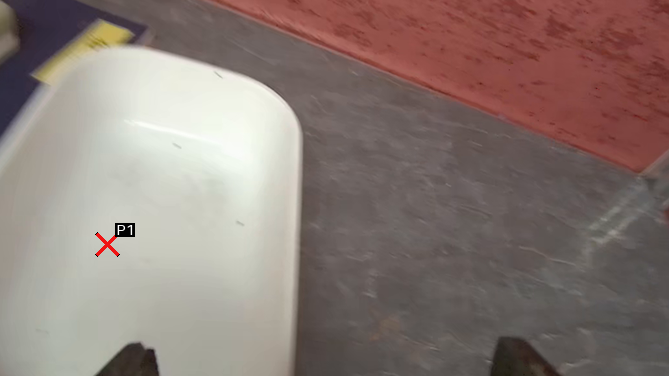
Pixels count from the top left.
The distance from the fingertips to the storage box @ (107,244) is 9.1 inches.
